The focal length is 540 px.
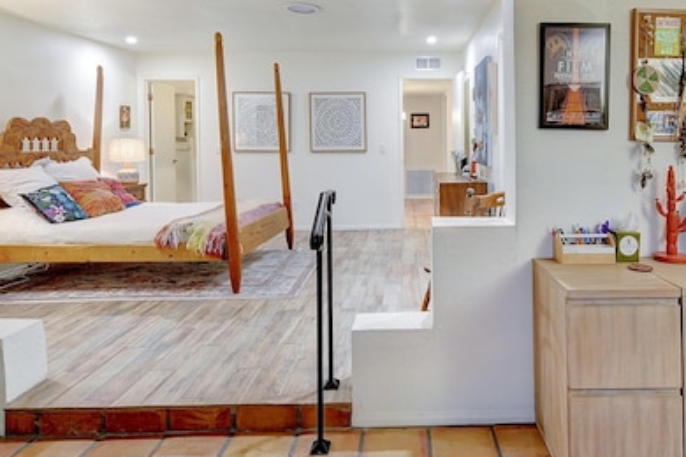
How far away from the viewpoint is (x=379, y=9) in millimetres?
4619

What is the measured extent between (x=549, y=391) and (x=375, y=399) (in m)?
0.79

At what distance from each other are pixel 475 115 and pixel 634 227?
321cm

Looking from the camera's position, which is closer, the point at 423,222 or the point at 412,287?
the point at 412,287

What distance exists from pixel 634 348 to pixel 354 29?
4505 mm

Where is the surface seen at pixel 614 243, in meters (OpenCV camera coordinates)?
(1.20, 0.07, 2.23)

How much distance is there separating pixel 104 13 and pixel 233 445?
4.27 metres

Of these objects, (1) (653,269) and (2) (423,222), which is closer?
(1) (653,269)

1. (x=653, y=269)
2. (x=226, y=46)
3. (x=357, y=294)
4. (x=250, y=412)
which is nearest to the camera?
(x=653, y=269)

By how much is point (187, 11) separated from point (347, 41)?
1.87 m

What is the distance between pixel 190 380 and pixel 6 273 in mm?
3180

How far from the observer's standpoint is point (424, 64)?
6.78 metres

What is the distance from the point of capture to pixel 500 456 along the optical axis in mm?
2248

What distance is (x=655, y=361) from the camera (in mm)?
1844

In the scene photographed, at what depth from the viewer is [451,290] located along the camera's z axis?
8.05 feet

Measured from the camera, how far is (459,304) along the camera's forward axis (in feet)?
8.06

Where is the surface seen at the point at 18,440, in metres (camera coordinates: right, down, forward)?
(-1.37, 0.90, 2.70)

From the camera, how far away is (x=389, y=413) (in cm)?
254

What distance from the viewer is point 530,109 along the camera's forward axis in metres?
2.32

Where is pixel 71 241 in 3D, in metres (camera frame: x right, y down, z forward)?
(-2.08, 0.08, 4.67)

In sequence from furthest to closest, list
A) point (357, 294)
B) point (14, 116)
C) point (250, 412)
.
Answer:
point (14, 116) > point (357, 294) > point (250, 412)

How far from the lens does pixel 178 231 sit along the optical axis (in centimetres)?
451

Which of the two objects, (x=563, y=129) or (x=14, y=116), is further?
(x=14, y=116)
